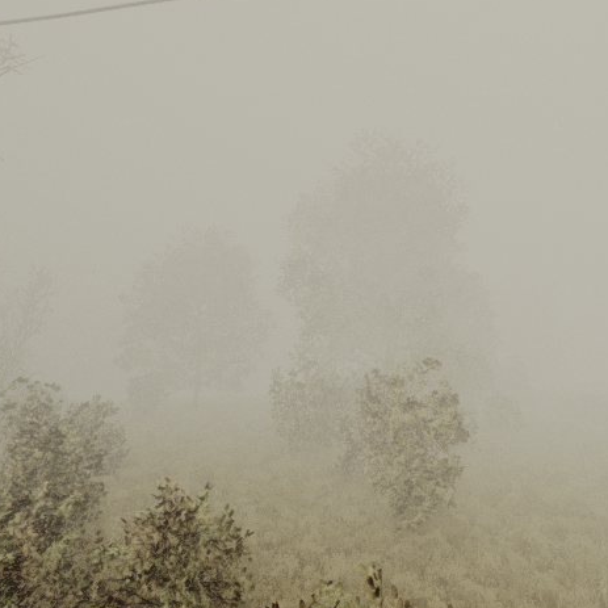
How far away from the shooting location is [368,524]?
11.2m

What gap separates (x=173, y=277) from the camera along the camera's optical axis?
34885 millimetres

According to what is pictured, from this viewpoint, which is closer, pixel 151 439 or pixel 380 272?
pixel 151 439

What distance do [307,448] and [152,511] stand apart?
552 inches

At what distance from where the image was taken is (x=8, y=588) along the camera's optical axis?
5.61 metres

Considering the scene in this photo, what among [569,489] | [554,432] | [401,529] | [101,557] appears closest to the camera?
[101,557]

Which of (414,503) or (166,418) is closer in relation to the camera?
(414,503)

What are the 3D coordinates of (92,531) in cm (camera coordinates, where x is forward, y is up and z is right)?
(1011, -537, -497)

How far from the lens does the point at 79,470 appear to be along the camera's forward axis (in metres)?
9.88

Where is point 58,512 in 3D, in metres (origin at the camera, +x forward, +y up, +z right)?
(7.11, -3.46, -4.05)

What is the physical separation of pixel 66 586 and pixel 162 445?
13355 mm

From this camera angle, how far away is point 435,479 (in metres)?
9.85

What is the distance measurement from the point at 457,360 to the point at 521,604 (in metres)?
16.3

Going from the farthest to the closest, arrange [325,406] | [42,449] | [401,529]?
[325,406], [401,529], [42,449]

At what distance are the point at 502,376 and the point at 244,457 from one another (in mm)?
27659

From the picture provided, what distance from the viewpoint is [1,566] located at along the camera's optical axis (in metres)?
5.06

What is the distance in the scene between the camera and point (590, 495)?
1210 centimetres

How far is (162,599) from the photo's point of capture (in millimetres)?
5379

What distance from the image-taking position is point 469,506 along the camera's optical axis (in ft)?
37.5

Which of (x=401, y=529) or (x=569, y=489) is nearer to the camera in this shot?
(x=401, y=529)

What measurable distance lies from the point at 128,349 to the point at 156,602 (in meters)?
32.3

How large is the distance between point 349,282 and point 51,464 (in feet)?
64.6
